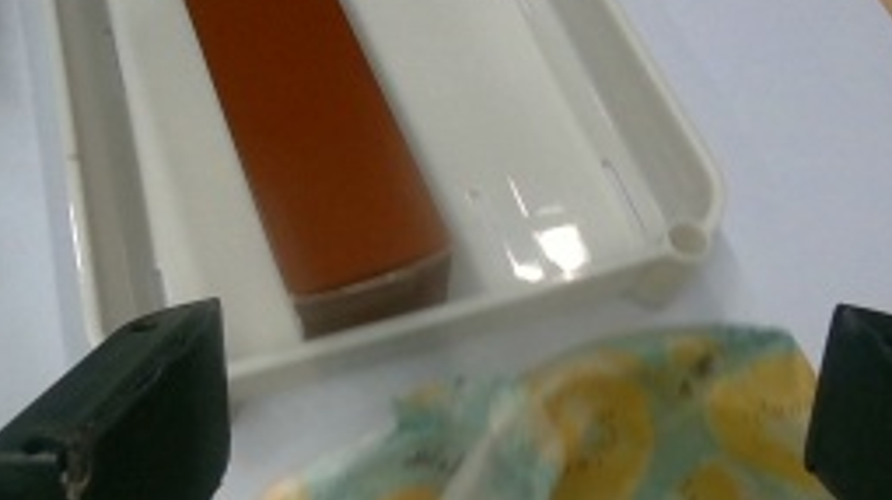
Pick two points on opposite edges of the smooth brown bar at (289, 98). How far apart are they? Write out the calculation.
True size ≈ 4.5 cm
Endpoints: (230, 119), (368, 70)
Size in pixels = √((368 − 230)² + (119 − 70)²) = 146 px
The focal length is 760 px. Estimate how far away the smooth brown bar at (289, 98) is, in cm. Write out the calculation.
Depth = focal length × true size ÷ size in pixels = 760 × 4.5 ÷ 146 = 23.4 cm
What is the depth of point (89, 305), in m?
0.22
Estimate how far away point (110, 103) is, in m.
0.29
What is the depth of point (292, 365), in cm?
22.1
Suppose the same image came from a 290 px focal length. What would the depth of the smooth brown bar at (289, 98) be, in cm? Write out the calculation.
Depth = focal length × true size ÷ size in pixels = 290 × 4.5 ÷ 146 = 8.9 cm
